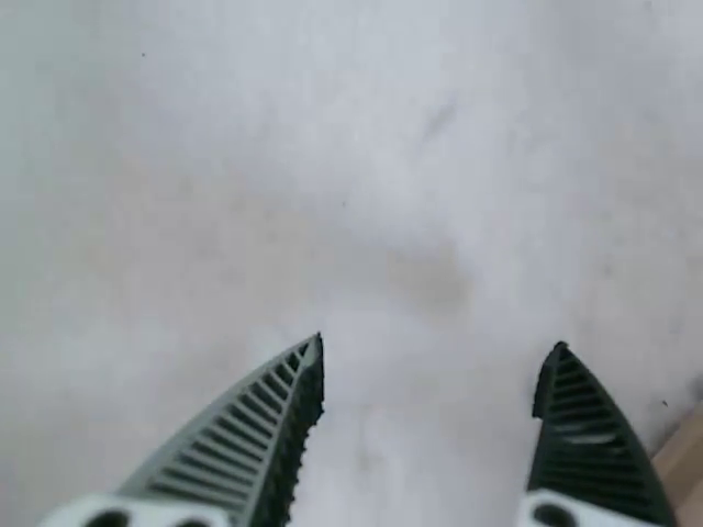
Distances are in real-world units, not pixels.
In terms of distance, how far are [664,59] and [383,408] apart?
0.429ft

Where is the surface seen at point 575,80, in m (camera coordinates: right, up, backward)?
(0.064, 0.053, -0.144)

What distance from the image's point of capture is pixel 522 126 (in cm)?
14.4

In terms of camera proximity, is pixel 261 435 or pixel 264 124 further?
pixel 264 124

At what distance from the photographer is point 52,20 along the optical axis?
140 millimetres

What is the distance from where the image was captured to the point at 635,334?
5.83 inches

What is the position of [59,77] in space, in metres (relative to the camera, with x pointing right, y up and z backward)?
(-0.083, 0.053, -0.141)

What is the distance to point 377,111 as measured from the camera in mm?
143

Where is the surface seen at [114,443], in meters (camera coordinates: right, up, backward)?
(-0.070, -0.053, -0.147)

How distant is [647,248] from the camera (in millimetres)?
147

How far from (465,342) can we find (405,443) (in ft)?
0.115

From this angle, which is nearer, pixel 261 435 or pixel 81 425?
pixel 261 435

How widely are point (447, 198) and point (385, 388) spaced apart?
59 mm

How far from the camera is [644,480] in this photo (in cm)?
8.2

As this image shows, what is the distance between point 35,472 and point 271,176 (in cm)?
11.2

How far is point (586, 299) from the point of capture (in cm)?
14.7

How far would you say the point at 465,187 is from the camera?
145mm

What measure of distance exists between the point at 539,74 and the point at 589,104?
1.7 centimetres

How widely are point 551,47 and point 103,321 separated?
152mm

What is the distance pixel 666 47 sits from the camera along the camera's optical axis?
14.4 cm
